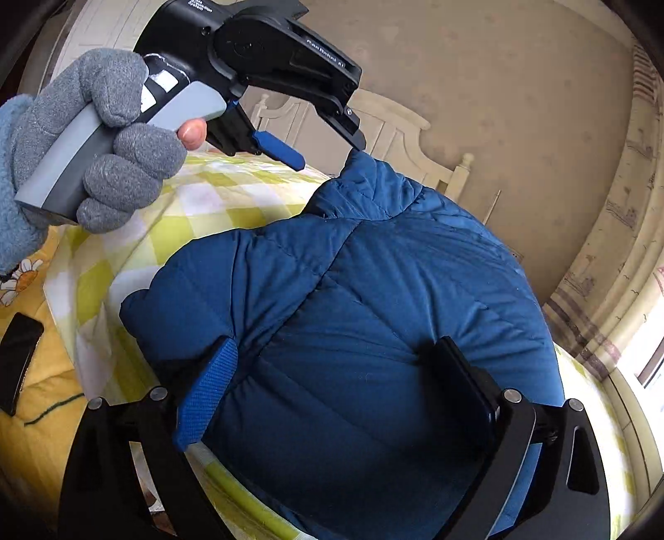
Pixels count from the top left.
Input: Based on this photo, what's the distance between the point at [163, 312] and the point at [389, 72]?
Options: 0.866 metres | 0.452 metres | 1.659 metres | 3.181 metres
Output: 1.659 metres
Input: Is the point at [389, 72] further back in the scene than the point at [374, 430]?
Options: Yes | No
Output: Yes
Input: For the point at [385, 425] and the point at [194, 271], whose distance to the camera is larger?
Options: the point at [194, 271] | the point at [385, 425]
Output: the point at [194, 271]
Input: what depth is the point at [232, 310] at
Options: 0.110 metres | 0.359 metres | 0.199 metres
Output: 0.110 metres
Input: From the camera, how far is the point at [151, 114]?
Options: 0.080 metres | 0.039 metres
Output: 0.080 metres
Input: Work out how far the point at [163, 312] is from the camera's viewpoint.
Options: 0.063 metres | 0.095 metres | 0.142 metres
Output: 0.095 metres
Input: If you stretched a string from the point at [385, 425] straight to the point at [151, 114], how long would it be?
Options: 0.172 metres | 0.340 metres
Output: 0.172 metres
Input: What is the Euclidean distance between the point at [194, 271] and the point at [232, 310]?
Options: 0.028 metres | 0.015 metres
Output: 0.028 metres
